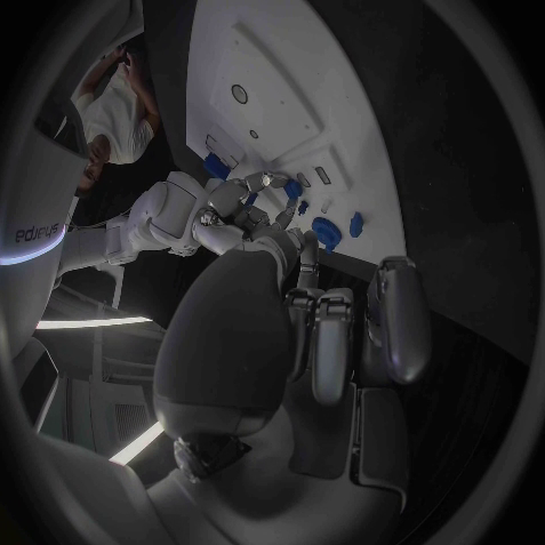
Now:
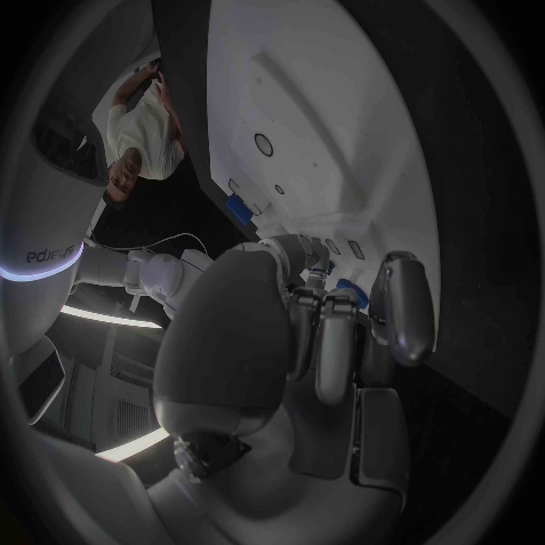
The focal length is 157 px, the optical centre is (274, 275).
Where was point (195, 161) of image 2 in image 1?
[170, 131]
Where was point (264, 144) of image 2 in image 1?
[240, 93]
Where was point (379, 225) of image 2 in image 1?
[339, 147]
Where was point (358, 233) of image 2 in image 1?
[322, 158]
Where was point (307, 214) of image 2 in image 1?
[279, 152]
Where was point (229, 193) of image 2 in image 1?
[204, 155]
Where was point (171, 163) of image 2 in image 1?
[141, 144]
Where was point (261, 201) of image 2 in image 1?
[237, 152]
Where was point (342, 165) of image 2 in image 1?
[303, 100]
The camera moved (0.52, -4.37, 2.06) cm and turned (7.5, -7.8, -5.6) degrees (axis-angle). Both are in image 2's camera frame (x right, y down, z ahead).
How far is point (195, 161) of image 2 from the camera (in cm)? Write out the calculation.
Same point in image 1: (170, 131)
Lens distortion: too large to triangulate
Estimated depth: about 34.2 cm
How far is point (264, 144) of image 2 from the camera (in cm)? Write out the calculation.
Same point in image 1: (240, 93)
Lens distortion: too large to triangulate
Estimated depth: about 11.9 cm
